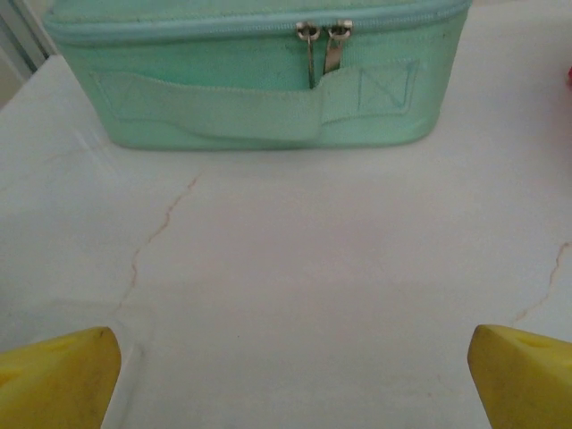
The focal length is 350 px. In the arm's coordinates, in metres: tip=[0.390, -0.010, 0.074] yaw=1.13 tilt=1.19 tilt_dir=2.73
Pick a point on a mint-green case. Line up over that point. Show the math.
Mint-green case: pixel (259, 80)
Where the gripper would land: (305, 405)
Offset right in the picture ~ -0.017 m
Offset up in the picture ~ 0.150 m
Picture right, in the arm's axes = (cos(yaw), sin(yaw)) = (cos(1.13), sin(1.13)) = (0.427, 0.904)
Picture up, in the arm's axes = (-sin(yaw), cos(yaw)) = (-0.904, 0.427)
Move = offset right * picture right + offset up * picture up = -0.017 * (0.427, 0.904) + 0.150 * (-0.904, 0.427) = (-0.143, 0.049) m
New position = tip + move = (0.390, -0.010) + (-0.143, 0.049) = (0.247, 0.039) m
Distance to move = sqrt((-0.143)**2 + 0.049**2) = 0.151 m
Lined up before moving (within 0.02 m)? 0.151 >= 0.02, so no
